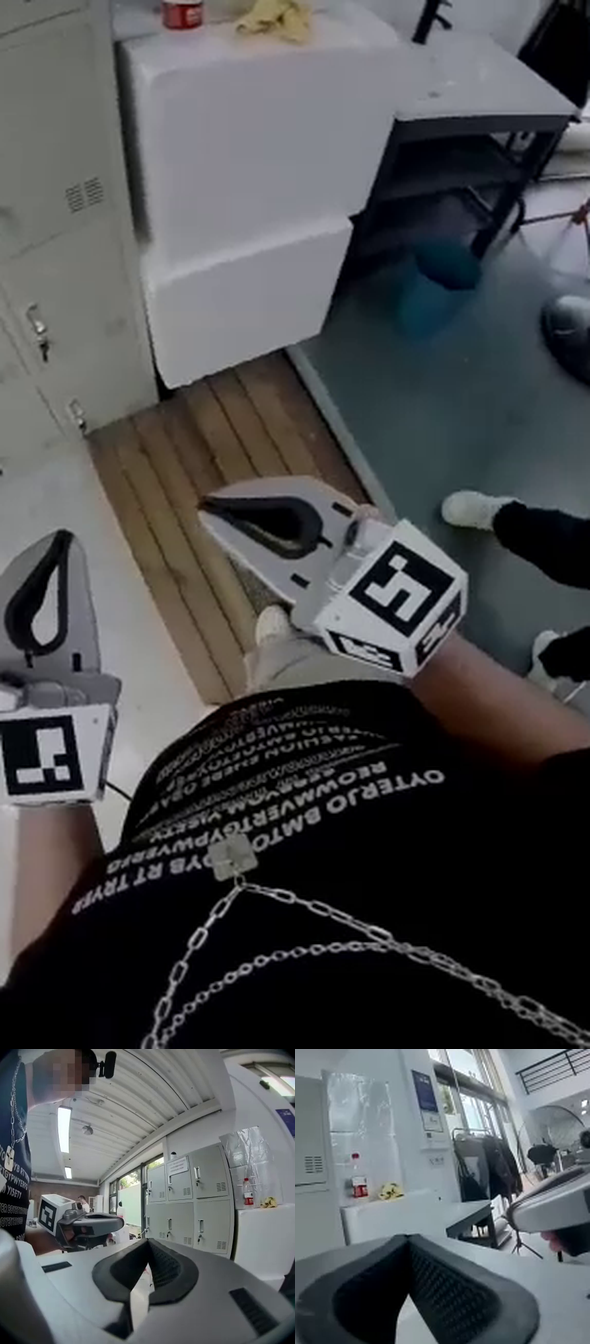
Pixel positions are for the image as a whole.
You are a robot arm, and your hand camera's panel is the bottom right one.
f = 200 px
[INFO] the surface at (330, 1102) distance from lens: 77.8 centimeters
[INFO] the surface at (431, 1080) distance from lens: 202.0 centimeters
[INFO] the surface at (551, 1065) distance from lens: 492.8 centimeters
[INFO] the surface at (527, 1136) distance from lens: 489.3 centimeters
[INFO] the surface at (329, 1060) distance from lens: 110.3 centimeters
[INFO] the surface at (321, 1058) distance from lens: 105.1 centimeters
